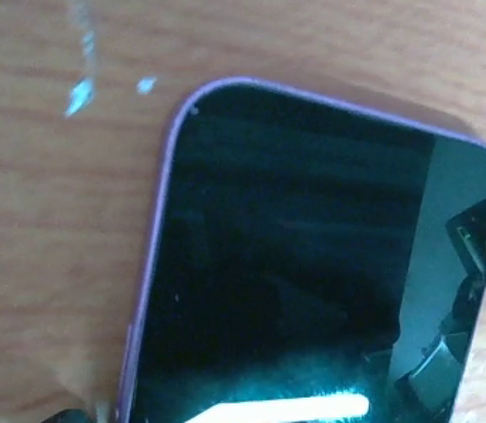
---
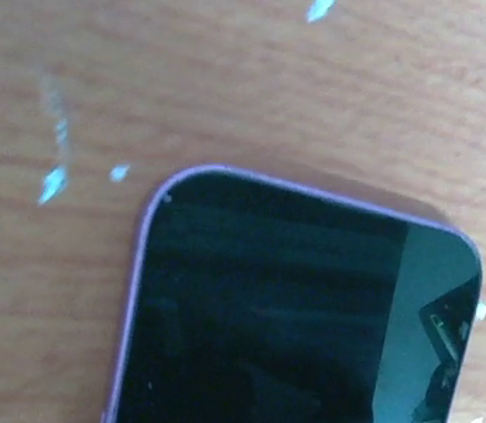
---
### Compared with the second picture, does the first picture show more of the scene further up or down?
down

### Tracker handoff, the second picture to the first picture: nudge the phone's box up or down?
up

